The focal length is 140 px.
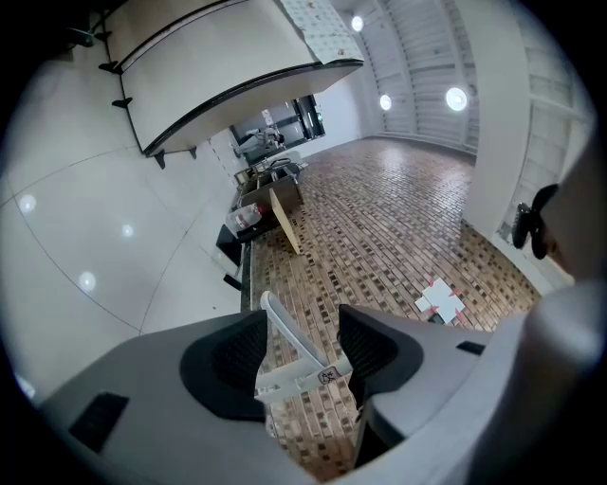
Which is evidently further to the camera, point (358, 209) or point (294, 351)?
point (358, 209)

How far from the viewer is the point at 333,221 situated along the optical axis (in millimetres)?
1753

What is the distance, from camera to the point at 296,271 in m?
1.383

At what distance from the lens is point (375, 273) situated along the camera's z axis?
109.6 cm

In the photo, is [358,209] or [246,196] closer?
[358,209]

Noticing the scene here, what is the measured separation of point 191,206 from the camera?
43.85 inches

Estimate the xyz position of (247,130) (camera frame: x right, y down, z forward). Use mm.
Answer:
(-2003, -3805, 4051)

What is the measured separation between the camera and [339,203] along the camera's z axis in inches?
79.00

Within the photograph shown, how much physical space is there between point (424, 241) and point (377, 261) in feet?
1.719

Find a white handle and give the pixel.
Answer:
(297, 339)

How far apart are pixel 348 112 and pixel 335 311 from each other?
259.94 inches

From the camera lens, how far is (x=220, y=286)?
1113 millimetres

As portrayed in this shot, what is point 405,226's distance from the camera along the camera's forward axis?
1.307 m

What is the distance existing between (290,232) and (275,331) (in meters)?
0.990

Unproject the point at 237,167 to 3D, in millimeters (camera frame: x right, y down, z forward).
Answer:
(-1741, -1881, 3278)

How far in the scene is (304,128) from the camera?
178.90 inches

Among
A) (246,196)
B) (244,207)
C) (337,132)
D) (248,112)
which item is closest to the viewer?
(248,112)

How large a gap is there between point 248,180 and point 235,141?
2483mm
